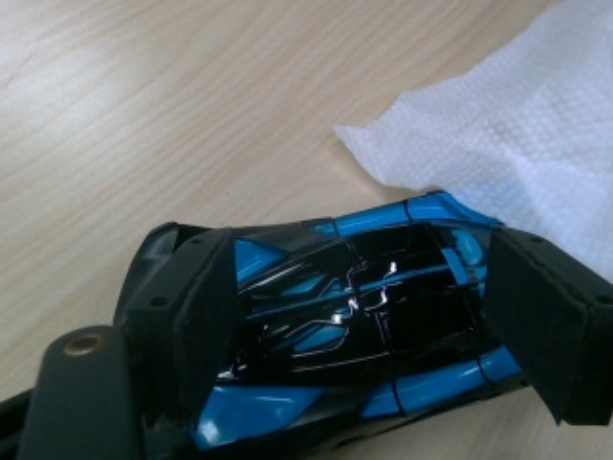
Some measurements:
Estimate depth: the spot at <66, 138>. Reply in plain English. Looks like 18.0 cm.
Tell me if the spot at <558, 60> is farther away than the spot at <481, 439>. Yep.
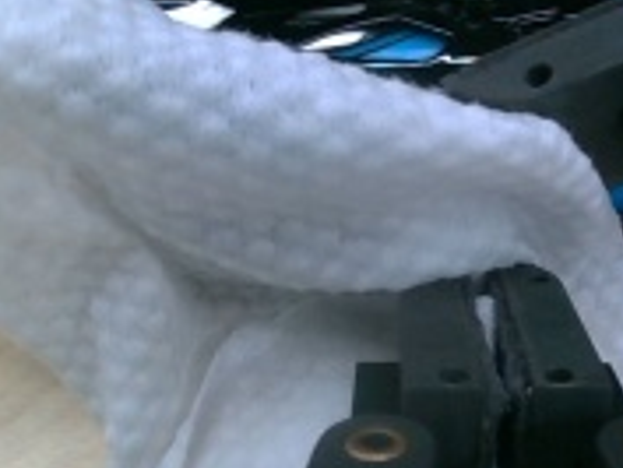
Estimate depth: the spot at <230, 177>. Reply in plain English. Looks like 6.7 cm.
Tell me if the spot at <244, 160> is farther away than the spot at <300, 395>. Nope.
